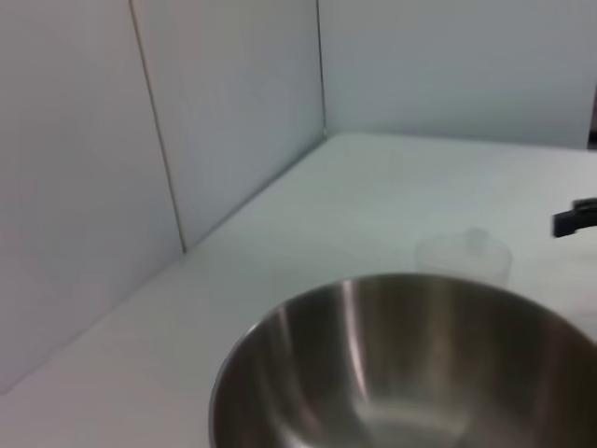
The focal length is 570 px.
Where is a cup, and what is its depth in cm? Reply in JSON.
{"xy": [464, 257], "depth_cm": 54.5}
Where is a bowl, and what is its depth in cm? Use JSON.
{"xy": [401, 365], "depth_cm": 39.8}
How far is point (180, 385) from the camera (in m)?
0.438
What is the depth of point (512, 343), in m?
0.360
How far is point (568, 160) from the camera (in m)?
0.697
